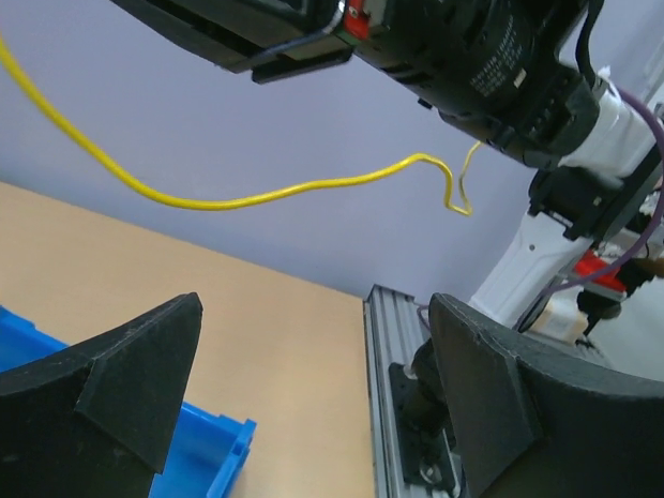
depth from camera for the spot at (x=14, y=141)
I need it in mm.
around 708 millimeters
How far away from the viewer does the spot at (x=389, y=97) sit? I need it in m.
around 0.667 meters
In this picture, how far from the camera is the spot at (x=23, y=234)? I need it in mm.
around 625 millimeters
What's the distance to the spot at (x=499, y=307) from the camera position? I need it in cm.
around 48.3 centimeters
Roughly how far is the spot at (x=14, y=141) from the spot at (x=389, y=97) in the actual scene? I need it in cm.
around 63.6 centimeters
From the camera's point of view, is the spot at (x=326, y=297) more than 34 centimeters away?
yes
